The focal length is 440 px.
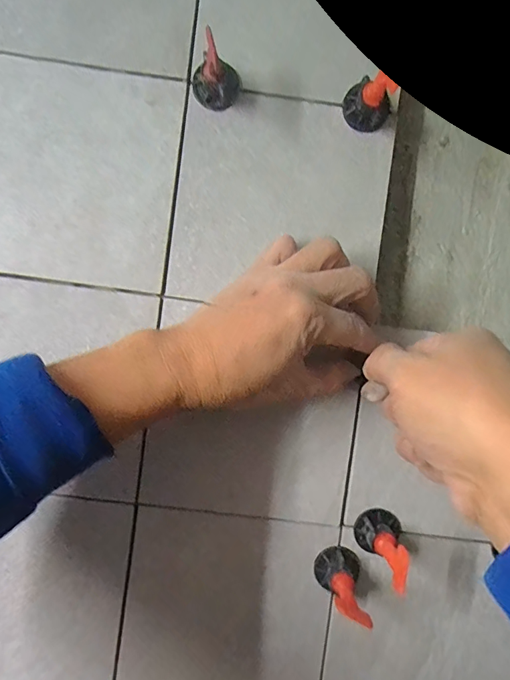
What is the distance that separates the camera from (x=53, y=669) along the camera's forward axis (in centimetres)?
32.0

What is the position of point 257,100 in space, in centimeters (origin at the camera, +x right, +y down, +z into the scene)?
(0.2, -17.1, 31.4)

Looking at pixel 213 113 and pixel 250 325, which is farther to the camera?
pixel 213 113

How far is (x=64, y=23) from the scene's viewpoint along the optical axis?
31.7 cm

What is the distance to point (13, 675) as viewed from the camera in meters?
0.318

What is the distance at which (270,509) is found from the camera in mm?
324

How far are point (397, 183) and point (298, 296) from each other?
0.510 ft

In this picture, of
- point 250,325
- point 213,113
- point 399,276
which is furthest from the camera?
point 399,276

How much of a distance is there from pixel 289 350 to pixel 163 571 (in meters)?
0.201

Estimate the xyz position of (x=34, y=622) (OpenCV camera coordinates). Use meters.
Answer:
(-0.160, 0.204, 0.319)

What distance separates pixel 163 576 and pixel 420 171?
1.192 feet

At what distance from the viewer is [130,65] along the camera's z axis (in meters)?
0.307

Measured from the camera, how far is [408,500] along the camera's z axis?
0.325 m

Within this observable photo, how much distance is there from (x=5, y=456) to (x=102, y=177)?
0.671 feet

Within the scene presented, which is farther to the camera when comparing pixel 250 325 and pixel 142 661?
pixel 142 661

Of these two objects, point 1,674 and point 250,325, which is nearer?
point 250,325

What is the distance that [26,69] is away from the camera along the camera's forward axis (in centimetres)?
31.7

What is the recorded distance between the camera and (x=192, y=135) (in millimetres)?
313

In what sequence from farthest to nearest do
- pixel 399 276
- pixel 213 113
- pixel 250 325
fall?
pixel 399 276 > pixel 213 113 > pixel 250 325

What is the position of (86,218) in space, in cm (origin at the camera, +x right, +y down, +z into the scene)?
(-12.1, -8.7, 31.6)

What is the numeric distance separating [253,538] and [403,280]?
22.7 cm

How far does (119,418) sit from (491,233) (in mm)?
307

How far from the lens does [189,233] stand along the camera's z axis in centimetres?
31.4
